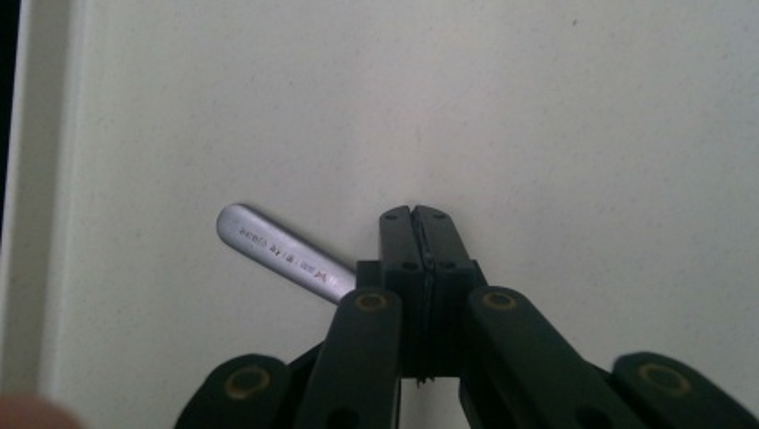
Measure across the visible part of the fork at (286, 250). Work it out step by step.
Real size ≈ 1.2 cm
Edge pixels: (274, 270), (295, 237)
Size in the image = √((295 - 274)² + (270 - 237)²) = 39 px
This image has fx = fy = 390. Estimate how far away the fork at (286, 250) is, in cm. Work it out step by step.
Depth = focal length × real size / size in the image = 390 × 1.2 / 39 = 12.0 cm
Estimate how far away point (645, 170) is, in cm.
10.3
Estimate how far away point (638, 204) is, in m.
0.10
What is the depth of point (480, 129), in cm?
10.9
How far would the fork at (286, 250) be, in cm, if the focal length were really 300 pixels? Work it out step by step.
Depth = focal length × real size / size in the image = 300 × 1.2 / 39 = 9.2 cm
